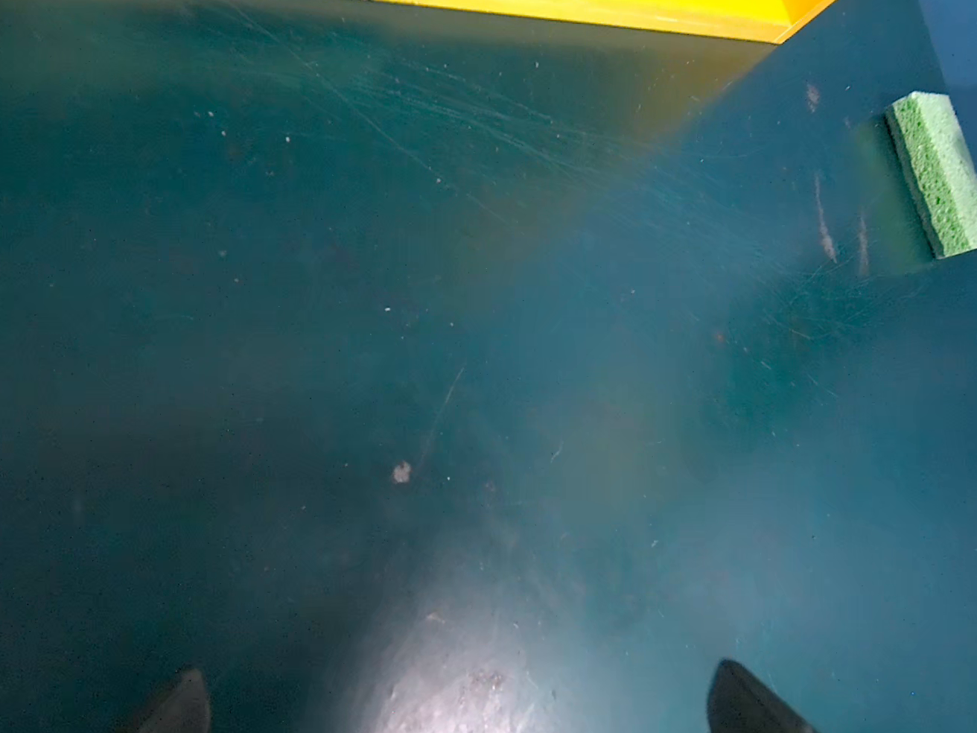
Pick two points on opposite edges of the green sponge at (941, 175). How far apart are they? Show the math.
Real size: about 11.0 cm
Edges: (912, 94), (968, 250)
Size in the image = sqrt((968 - 912)^2 + (250 - 94)^2) = 166 px
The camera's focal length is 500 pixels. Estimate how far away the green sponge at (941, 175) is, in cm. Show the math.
Depth = focal length * real size / size in the image = 500 * 11.0 / 166 = 33.1 cm
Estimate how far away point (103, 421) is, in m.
0.112
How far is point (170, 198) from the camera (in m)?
0.127
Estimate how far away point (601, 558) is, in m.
0.171
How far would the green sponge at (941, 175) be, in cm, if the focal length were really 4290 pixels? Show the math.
Depth = focal length * real size / size in the image = 4290 * 11.0 / 166 = 284.3 cm
